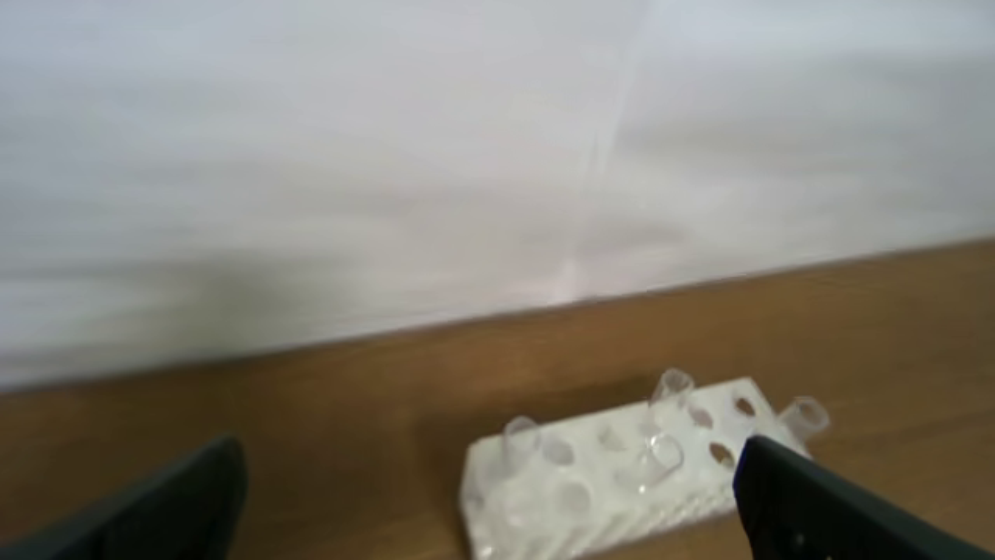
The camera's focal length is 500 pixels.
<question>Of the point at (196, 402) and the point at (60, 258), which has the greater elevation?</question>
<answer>the point at (60, 258)</answer>
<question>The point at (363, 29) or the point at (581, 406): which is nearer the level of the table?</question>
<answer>the point at (581, 406)</answer>
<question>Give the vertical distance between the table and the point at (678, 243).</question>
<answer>61 millimetres</answer>
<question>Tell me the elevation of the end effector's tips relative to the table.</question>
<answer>242 millimetres</answer>
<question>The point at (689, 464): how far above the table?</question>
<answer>89 millimetres</answer>
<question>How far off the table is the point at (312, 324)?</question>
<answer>22 millimetres</answer>
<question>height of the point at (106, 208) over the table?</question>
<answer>147 millimetres</answer>
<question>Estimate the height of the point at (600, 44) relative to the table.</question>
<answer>227 millimetres</answer>
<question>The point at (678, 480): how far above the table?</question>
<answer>87 millimetres</answer>
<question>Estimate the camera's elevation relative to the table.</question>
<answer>337 millimetres</answer>
